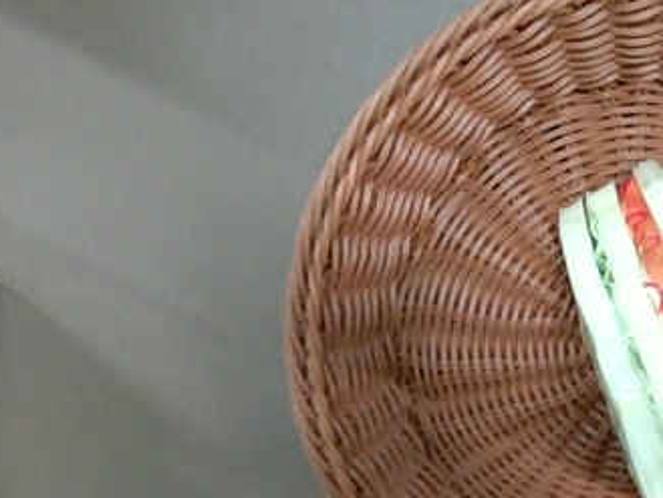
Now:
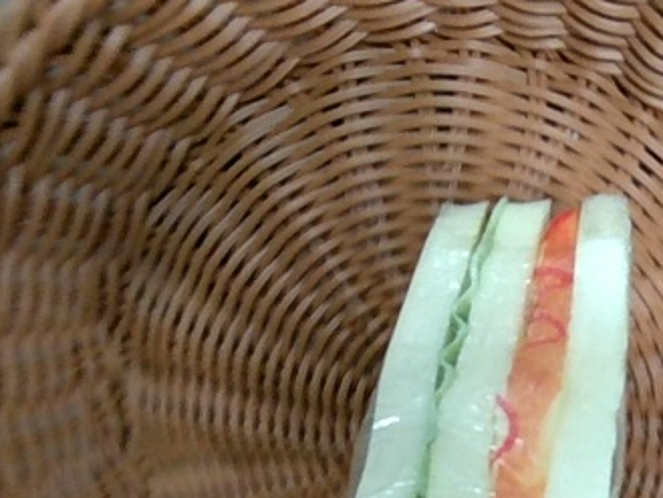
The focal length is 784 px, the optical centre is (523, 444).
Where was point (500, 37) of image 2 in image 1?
[577, 89]
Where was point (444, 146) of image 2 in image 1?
[568, 171]
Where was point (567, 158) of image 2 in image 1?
[648, 143]
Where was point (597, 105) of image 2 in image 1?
[653, 102]
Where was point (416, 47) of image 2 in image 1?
[527, 119]
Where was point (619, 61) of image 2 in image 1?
[658, 69]
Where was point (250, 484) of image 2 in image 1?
[521, 446]
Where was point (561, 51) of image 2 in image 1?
[618, 79]
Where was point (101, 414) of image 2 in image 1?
[411, 437]
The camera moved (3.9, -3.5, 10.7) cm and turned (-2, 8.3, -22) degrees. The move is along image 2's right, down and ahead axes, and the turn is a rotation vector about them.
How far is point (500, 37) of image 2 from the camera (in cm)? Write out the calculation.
Same point in image 1: (577, 89)
Lens distortion: small
With the camera's turn undone = (577, 89) rotated by (2, -8.3, 22) degrees = (601, 86)
Disparity in x = 601 - 500 = 101 px
Pixels from centre = 601 - 523 = 78 px
Depth = (focal length × move right - pixels from centre × move ahead) / disparity = (784 × 3.9 - 78 × 10.7) / 101 = (3057.6 - 834.6) / 101 = 2223 / 101 = 22.0 cm
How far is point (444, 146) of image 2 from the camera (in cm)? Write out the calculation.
Same point in image 1: (568, 171)
Lens distortion: small
With the camera's turn undone = (568, 171) rotated by (2, -8.3, 22) degrees = (562, 158)
Disparity in x = 562 - 444 = 118 px
Pixels from centre = 562 - 523 = 39 px
Depth = (focal length × move right - pixels from centre × move ahead) / disparity = (784 × 3.9 - 39 × 10.7) / 118 = (3057.6 - 417.3) / 118 = 2640.3 / 118 = 22.4 cm
